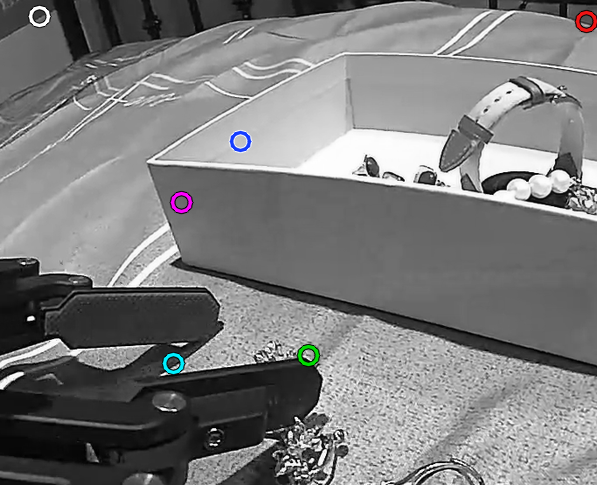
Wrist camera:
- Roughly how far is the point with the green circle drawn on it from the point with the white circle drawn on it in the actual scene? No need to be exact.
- approx. 123 cm
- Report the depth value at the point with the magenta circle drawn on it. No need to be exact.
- approx. 21 cm
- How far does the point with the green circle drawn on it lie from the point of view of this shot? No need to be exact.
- approx. 17 cm
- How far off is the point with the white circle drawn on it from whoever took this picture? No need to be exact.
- approx. 106 cm
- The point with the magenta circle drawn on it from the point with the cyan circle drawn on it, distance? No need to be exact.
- approx. 6 cm
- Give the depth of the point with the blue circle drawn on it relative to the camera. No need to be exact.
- approx. 25 cm
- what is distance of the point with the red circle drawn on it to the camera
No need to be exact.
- approx. 110 cm
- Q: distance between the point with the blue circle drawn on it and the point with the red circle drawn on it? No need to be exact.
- approx. 120 cm
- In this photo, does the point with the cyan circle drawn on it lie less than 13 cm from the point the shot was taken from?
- no
